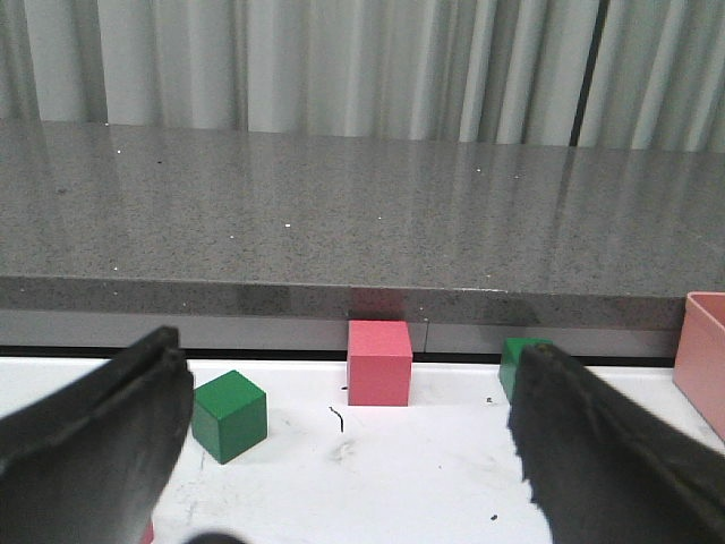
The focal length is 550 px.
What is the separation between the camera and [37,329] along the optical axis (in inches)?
22.90

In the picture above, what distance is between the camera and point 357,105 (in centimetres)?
112.3

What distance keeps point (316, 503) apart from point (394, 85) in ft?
2.888

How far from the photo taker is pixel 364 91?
1.117 meters

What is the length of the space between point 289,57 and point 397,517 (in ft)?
2.919

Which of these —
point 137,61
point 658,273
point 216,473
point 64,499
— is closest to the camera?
point 64,499

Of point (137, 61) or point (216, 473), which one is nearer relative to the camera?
point (216, 473)

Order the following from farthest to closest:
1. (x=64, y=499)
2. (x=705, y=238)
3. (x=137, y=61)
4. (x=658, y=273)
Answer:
(x=137, y=61) → (x=705, y=238) → (x=658, y=273) → (x=64, y=499)

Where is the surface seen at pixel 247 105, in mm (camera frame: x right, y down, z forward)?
(-238, -289, 1142)

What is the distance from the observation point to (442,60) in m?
1.113

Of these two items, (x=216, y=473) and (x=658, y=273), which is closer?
(x=216, y=473)

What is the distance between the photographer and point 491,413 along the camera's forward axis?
21.48 inches

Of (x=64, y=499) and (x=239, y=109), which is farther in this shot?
(x=239, y=109)

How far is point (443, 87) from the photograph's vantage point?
1.145 m

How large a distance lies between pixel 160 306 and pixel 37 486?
53.5 centimetres

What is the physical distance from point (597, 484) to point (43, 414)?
7.8 centimetres

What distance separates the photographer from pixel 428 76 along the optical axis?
1.102m

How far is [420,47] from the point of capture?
3.545ft

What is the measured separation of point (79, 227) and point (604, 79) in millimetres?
995

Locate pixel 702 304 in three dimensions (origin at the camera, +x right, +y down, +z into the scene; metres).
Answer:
(0.346, 0.058, 0.571)

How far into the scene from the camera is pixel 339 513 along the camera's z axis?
1.417 ft

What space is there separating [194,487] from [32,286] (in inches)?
10.60

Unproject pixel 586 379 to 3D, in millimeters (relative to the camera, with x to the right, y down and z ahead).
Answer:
(36, 21, 90)
